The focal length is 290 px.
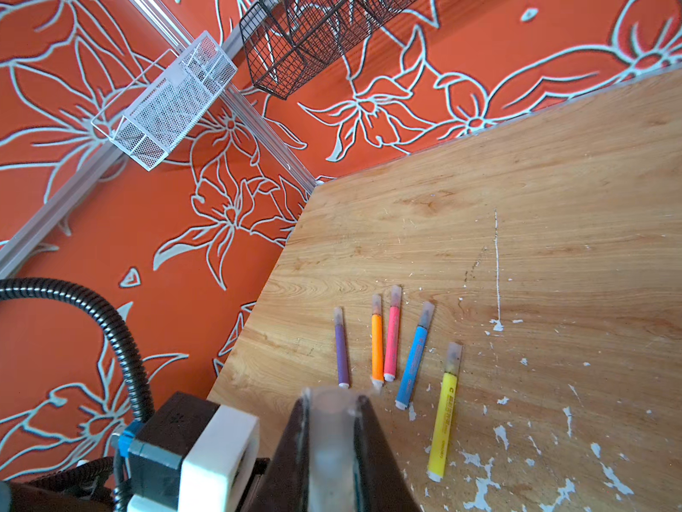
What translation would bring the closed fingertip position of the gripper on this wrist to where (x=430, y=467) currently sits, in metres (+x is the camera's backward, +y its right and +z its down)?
(-0.207, 0.095, 0.155)

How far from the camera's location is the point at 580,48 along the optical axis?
428mm

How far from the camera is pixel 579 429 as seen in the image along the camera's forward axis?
10.27 inches

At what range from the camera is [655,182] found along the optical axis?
1.068ft

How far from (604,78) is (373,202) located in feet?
1.358

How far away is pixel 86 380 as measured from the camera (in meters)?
0.531

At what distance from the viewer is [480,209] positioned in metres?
0.454

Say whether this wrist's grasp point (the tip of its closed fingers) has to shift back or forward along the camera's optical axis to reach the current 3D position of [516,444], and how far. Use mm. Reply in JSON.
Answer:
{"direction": "forward", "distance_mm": 185}

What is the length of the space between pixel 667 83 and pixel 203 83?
0.742 meters

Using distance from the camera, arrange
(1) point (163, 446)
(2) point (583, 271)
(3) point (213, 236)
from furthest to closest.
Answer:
(3) point (213, 236)
(2) point (583, 271)
(1) point (163, 446)

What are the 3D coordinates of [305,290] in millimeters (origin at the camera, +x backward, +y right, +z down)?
(-627, -79, 69)

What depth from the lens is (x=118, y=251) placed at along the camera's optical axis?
57.1cm

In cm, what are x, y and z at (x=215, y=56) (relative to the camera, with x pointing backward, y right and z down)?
(-59.8, -27.0, -40.3)

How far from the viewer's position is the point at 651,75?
0.414 m

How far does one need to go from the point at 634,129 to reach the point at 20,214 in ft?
3.063

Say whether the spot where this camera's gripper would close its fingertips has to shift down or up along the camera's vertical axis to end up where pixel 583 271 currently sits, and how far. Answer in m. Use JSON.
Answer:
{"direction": "up", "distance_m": 0.032}

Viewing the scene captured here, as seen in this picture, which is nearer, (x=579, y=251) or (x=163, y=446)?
(x=163, y=446)

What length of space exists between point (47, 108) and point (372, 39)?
0.610 metres

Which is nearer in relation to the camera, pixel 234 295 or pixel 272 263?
pixel 234 295

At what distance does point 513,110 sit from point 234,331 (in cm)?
76.3

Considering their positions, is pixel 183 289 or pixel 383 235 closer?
pixel 383 235

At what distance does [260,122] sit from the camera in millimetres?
786

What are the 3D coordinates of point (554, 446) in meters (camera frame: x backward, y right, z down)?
(-0.265, 0.189, 0.157)

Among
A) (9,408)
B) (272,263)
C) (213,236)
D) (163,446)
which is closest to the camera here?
(163,446)

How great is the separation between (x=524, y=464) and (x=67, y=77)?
0.884 meters

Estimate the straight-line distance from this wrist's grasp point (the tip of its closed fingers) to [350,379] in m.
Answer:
0.362

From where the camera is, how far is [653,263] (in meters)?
0.291
